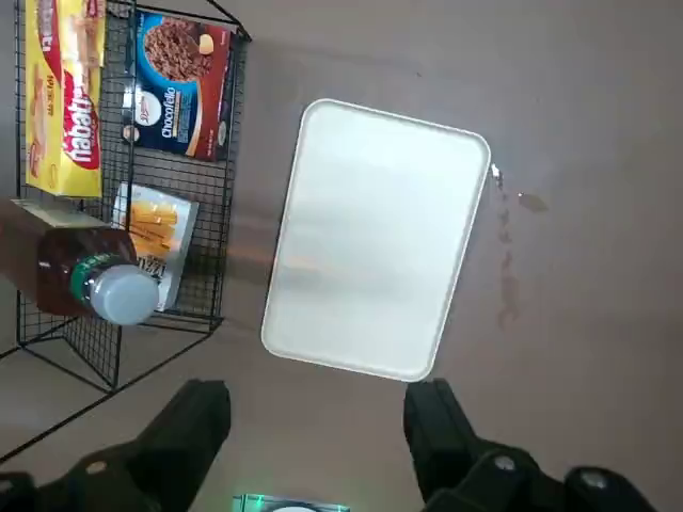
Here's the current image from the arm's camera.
Query: For this image, is point (514, 132) less than 850 millimeters away from the camera?
Result: Yep
Query: Need the closer of point (586, 52) and point (54, 310) to the camera.
Result: Point (54, 310)
Query: I need to know if point (418, 238) is closer than 450 millimeters to the camera.
Result: Nope
Query: what is distance of point (164, 163) to the camera
Result: 577 millimeters
